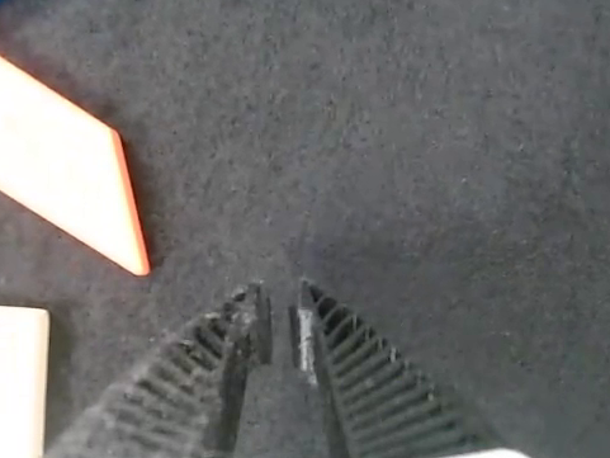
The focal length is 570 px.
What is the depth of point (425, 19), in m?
0.147
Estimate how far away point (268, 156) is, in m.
0.146
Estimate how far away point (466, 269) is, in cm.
15.2
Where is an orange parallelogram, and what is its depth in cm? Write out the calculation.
Pixel: (36, 142)
Edge pixels: (2, 190), (62, 98)
Size in the image = √((62 - 2)² + (190 - 98)²) = 110 px
True size ≈ 2.6 cm
Distance from the camera = focal length × true size / size in the image = 570 × 2.6 / 110 = 13.5 cm
